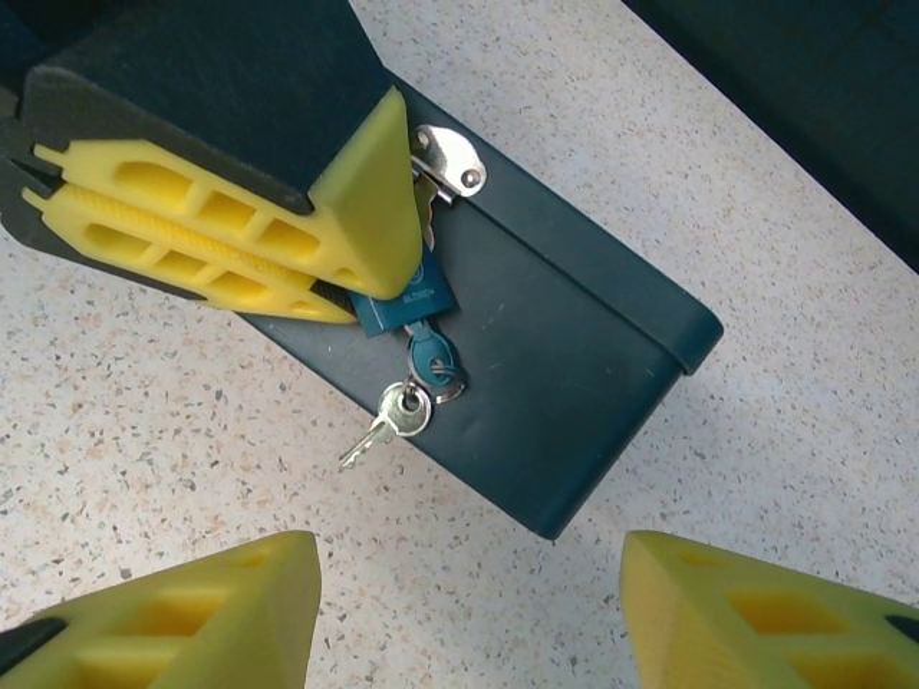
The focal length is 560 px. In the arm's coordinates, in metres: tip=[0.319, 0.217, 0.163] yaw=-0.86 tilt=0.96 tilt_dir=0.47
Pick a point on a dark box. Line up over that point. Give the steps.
Dark box: pixel (575, 359)
Going straight down, the gripper lands at: (345, 601)
Error right in the image ≈ 0.035 m
Error up in the image ≈ 0.052 m
Image right, in the arm's axes = (cos(yaw), sin(yaw)) = (cos(-0.86), sin(-0.86)) = (0.652, -0.758)
Image up, in the arm's axes = (-sin(yaw), cos(yaw)) = (0.758, 0.652)
Move = error right · image right + error up · image up = 0.035 · (0.652, -0.758) + 0.052 · (0.758, 0.652) = (0.062, 0.007) m
Target = tip + move = (0.319, 0.217) + (0.062, 0.007) = (0.381, 0.224) m
Length of the move = √(0.062² + 0.007²) = 0.062 m
Lined up already (within 0.02 m)? 0.062 ≥ 0.02, so no
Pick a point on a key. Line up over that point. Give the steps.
Key: pixel (385, 427)
Going straight down, the gripper lands at: (345, 601)
Error right in the image ≈ -0.008 m (measured in the arm's xy plane; from this camera angle, the point appears right of the landing spot)
Error up in the image ≈ 0.036 m
Image right, in the arm's axes = (cos(yaw), sin(yaw)) = (cos(-0.86), sin(-0.86)) = (0.652, -0.758)
Image up, in the arm's axes = (-sin(yaw), cos(yaw)) = (0.758, 0.652)
Move = error right · image right + error up · image up = -0.008 · (0.652, -0.758) + 0.036 · (0.758, 0.652) = (0.022, 0.030) m
Target = tip + move = (0.319, 0.217) + (0.022, 0.030) = (0.341, 0.247) m
Length of the move = √(0.022² + 0.030²) = 0.037 m
Lined up already (within 0.02 m)? 0.037 ≥ 0.02, so no
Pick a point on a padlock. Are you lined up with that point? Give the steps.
Padlock: pixel (412, 294)
Going straight down, the gripper lands at: (345, 601)
Error right in the image ≈ -0.009 m (measured in the arm's xy plane; from this camera angle, the point appears right of the landing spot)
Error up in the image ≈ 0.059 m
Image right, in the arm's axes = (cos(yaw), sin(yaw)) = (cos(-0.86), sin(-0.86)) = (0.652, -0.758)
Image up, in the arm's axes = (-sin(yaw), cos(yaw)) = (0.758, 0.652)
Move = error right · image right + error up · image up = -0.009 · (0.652, -0.758) + 0.059 · (0.758, 0.652) = (0.039, 0.045) m
Target = tip + move = (0.319, 0.217) + (0.039, 0.045) = (0.358, 0.262) m
Length of the move = √(0.039² + 0.045²) = 0.060 m
Lined up (within 0.02 m)? 0.060 ≥ 0.02, so no
